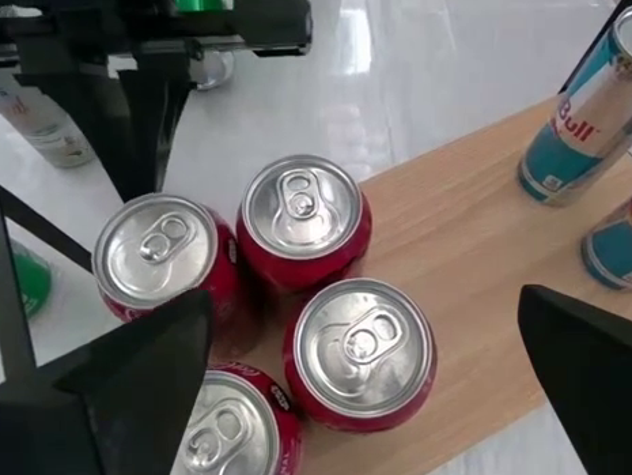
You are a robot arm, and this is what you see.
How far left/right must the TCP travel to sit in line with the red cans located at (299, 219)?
Estimate: 0.9 in left.
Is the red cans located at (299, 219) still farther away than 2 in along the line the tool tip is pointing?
yes
